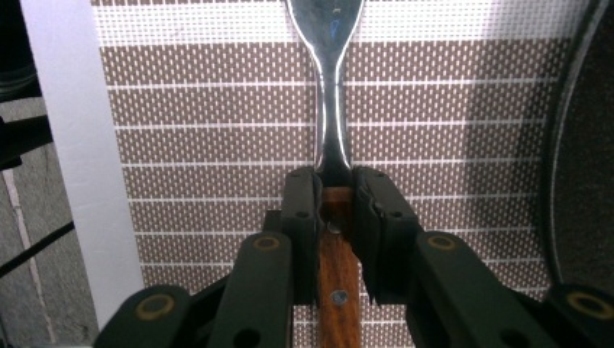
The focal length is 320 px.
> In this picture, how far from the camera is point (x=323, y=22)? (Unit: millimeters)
Point (x=323, y=22) sits about 93 millimeters away.
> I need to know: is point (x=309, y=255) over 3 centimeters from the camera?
Yes
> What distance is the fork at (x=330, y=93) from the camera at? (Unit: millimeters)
Approximately 99 millimeters.
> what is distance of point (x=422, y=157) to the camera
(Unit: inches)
Somewhere near 4.2 inches.
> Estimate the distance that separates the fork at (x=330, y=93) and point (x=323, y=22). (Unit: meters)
Just about 0.021 meters.
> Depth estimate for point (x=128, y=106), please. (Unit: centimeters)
It's roughly 10.5 centimeters from the lens.
